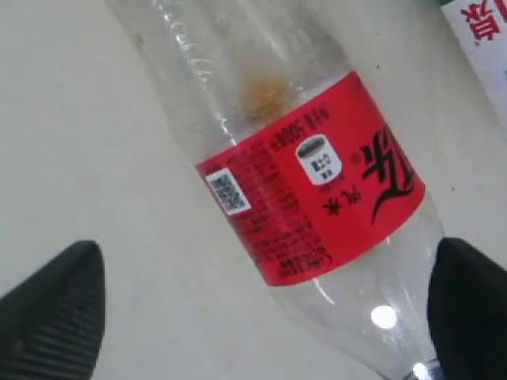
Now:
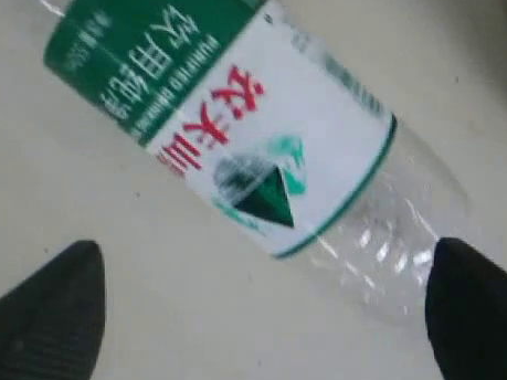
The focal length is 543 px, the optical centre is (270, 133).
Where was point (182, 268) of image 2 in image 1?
hidden
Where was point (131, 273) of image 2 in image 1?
hidden
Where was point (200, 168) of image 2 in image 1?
out of view
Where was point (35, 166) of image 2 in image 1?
[303, 5]
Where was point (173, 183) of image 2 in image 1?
[419, 69]
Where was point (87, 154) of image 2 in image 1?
[353, 11]
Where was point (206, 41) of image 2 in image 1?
out of view
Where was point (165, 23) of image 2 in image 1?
out of view
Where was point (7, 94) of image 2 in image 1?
out of view
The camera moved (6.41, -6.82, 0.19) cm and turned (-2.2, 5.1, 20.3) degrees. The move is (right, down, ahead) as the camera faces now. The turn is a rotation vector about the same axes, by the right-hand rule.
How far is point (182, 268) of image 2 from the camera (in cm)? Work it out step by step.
Match in image 1: hidden, so can't triangulate
Depth by eye ≈ 21.9 cm
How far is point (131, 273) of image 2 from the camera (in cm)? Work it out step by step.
Match in image 1: hidden, so can't triangulate
Depth by eye ≈ 21.7 cm
